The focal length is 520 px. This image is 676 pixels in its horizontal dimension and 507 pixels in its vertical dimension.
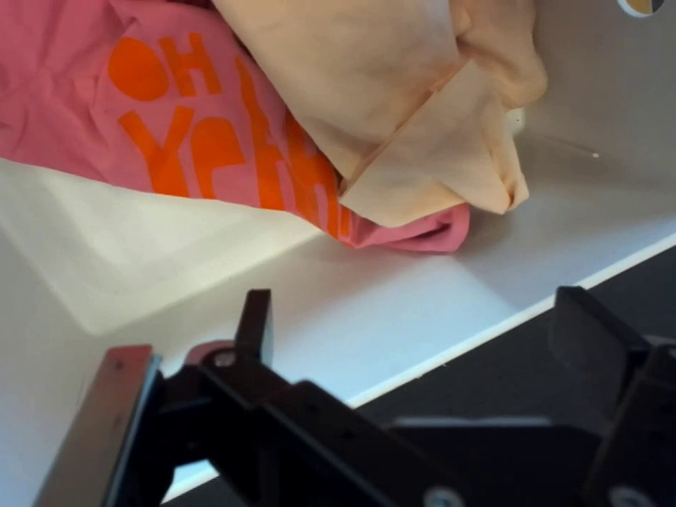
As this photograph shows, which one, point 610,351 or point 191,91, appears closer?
point 610,351

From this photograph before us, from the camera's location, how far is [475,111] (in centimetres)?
26.8

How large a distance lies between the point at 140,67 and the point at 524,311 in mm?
237

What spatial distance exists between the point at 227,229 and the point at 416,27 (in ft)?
0.574

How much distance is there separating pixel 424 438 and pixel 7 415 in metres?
0.241

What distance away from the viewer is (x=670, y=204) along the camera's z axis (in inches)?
10.77

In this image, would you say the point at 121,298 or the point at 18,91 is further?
the point at 121,298

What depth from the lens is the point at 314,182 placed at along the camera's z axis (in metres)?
0.315

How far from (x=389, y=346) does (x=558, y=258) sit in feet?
0.331

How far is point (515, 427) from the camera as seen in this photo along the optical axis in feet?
0.310

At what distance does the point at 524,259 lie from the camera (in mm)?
286

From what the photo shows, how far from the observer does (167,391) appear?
0.110 metres

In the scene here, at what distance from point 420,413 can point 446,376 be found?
0.134 ft

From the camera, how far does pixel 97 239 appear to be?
12.93 inches

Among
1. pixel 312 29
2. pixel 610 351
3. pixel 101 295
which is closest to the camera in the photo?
pixel 610 351

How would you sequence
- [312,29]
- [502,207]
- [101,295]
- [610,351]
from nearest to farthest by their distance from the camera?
[610,351]
[312,29]
[502,207]
[101,295]

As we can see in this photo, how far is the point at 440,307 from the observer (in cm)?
28.1

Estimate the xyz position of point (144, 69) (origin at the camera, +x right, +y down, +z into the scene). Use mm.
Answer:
(-105, -99, 277)

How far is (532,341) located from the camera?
1.490 ft

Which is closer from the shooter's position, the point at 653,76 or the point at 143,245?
the point at 653,76

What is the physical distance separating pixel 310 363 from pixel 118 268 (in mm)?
151

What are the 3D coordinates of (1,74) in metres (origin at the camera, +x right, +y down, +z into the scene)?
(-0.179, -0.095, 0.272)

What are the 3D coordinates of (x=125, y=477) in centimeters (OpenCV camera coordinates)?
(-3.4, 3.6, 8.1)
